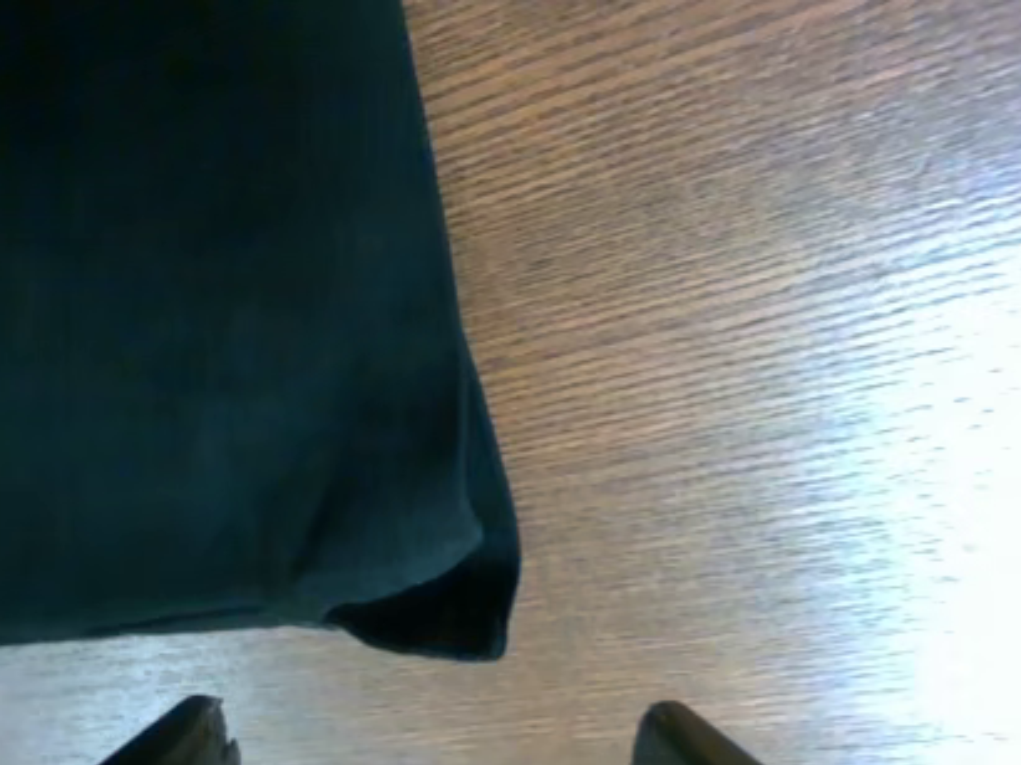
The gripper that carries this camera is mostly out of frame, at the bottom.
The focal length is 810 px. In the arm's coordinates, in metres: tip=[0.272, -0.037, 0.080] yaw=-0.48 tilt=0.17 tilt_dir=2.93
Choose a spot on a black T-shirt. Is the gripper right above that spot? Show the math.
Black T-shirt: pixel (65, 393)
Where the gripper would land: (499, 416)
Error right in the picture ≈ -0.101 m
Error up in the picture ≈ -0.001 m
Picture right, in the arm's axes = (cos(yaw), sin(yaw)) = (cos(-0.48), sin(-0.48)) = (0.887, -0.462)
Picture up, in the arm's axes = (-sin(yaw), cos(yaw)) = (0.462, 0.887)
Move = error right × picture right + error up × picture up = -0.101 × (0.887, -0.462) + (-0.001) × (0.462, 0.887) = (-0.090, 0.046) m
New position = tip + move = (0.272, -0.037) + (-0.090, 0.046) = (0.182, 0.009) m
Distance to move = √((-0.090)² + 0.046²) = 0.101 m
Lined up (within 0.02 m)? 0.101 ≥ 0.02, so no
